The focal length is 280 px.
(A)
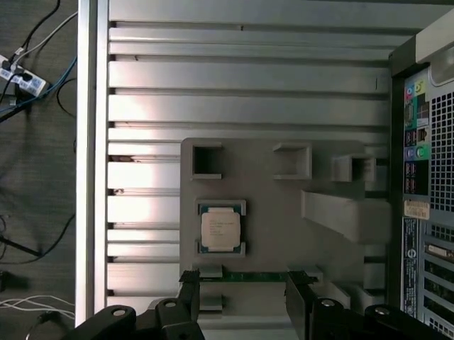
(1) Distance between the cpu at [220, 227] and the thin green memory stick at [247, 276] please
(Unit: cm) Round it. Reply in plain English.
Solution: Roughly 7 centimeters in a straight line.
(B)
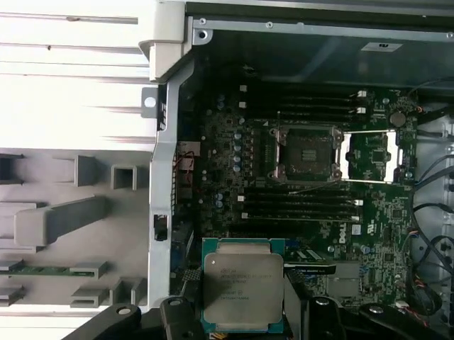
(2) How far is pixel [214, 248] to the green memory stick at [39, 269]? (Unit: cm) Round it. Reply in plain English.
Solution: Around 33 centimeters, point to point.
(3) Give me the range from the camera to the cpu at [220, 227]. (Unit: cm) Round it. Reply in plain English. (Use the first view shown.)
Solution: Depth: 31 centimeters.
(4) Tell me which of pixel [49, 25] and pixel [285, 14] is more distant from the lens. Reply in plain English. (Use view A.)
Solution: Pixel [49, 25], it's more distant.
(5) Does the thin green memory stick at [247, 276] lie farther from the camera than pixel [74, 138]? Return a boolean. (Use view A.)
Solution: false
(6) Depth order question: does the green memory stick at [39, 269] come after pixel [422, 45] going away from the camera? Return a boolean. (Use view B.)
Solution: true
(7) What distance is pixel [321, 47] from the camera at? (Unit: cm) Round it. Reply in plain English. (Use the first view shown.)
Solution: Its depth is about 34 centimeters.
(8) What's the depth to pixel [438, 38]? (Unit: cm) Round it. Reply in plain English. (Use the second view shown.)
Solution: Roughly 21 centimeters.
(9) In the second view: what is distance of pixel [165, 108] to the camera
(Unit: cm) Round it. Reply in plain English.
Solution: Depth: 22 centimeters.
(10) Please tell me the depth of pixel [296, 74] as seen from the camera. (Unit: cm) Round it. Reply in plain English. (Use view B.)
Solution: Roughly 34 centimeters from the viewpoint.
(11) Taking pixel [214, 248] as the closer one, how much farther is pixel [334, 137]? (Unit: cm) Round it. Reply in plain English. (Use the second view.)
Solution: My estimate is 21 centimeters.
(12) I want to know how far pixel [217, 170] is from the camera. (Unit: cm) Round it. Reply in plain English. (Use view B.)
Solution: 36 centimeters from the camera.
